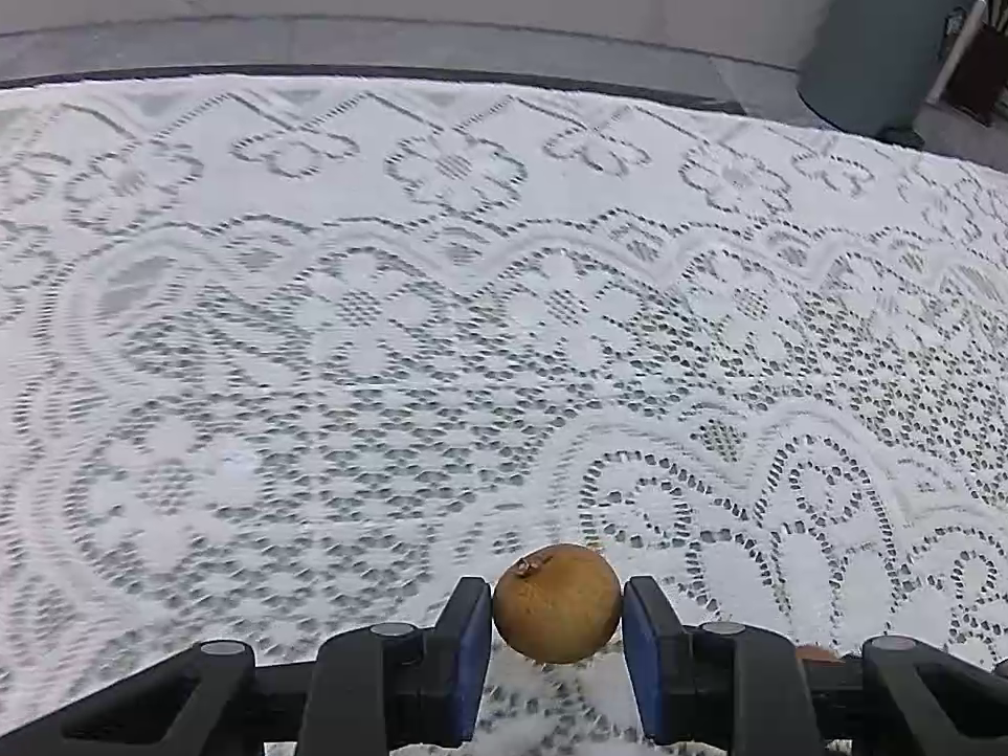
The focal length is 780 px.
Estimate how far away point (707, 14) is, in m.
1.364
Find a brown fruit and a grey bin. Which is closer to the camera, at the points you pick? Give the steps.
Brown fruit: at (558, 598), depth ≈ 14.6 cm
Grey bin: at (872, 68), depth ≈ 127.5 cm
Compare the depths: 14.6 < 127.5
Closer to the camera: brown fruit
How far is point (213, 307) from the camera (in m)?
0.246
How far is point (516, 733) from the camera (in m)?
0.182
